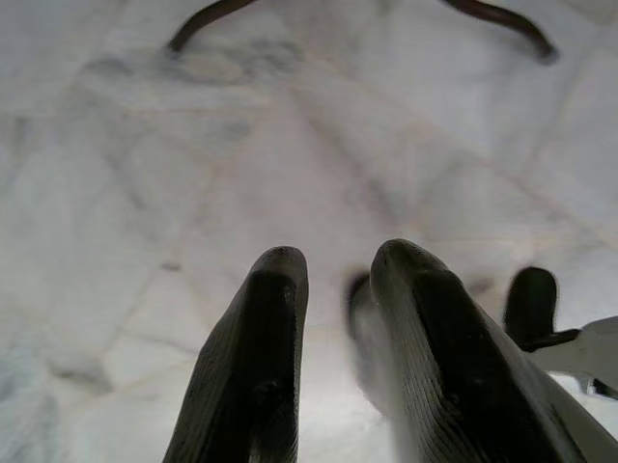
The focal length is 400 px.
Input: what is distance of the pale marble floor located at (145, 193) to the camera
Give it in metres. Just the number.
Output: 0.691
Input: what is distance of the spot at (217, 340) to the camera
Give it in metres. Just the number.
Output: 0.064
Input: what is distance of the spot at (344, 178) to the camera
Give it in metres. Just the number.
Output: 0.656
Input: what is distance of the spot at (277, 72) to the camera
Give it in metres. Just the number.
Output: 0.676
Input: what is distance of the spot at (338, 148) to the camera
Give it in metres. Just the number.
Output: 0.660
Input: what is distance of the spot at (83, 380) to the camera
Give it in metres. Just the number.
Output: 0.675
